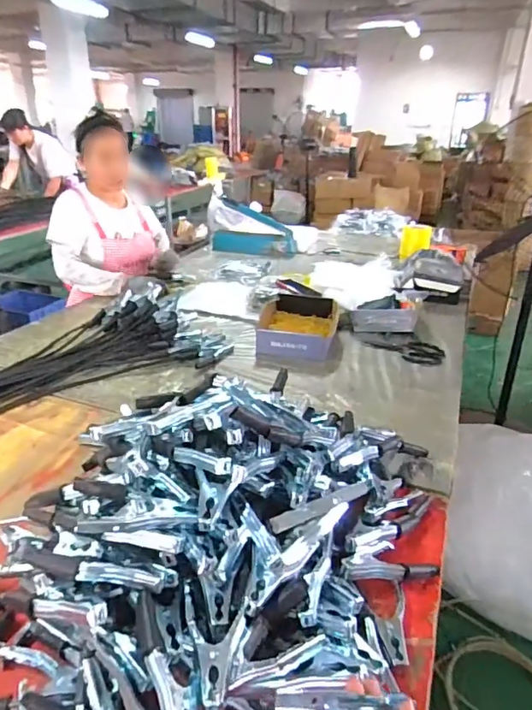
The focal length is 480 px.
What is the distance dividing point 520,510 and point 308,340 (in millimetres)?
790

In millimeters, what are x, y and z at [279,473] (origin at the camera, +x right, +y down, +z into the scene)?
(18, 162, 664)

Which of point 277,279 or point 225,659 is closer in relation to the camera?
point 225,659

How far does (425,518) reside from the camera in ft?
2.55

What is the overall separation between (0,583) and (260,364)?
0.79 metres

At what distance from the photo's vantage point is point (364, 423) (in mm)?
1030

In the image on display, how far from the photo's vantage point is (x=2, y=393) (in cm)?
113.1

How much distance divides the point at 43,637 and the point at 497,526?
4.320 feet

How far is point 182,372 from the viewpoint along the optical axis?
122.4cm

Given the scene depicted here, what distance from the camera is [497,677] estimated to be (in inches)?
52.78

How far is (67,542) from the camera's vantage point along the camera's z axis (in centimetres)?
55.0

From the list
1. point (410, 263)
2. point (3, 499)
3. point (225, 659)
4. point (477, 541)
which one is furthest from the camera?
point (410, 263)

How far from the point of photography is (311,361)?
127.9 centimetres

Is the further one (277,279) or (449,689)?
(277,279)

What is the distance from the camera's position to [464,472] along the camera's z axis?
1.61m

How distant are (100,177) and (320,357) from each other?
1138 millimetres

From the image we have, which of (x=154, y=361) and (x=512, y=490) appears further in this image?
(x=512, y=490)

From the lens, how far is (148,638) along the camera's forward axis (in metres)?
0.48

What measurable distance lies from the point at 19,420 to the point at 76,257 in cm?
89.8

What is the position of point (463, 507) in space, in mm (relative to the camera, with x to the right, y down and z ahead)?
(641, 497, 1577)

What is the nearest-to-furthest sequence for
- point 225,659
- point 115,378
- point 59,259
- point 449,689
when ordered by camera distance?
point 225,659 < point 115,378 < point 449,689 < point 59,259

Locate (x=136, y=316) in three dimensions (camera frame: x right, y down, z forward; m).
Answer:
(-0.368, -0.108, 1.378)

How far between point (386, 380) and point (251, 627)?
771mm
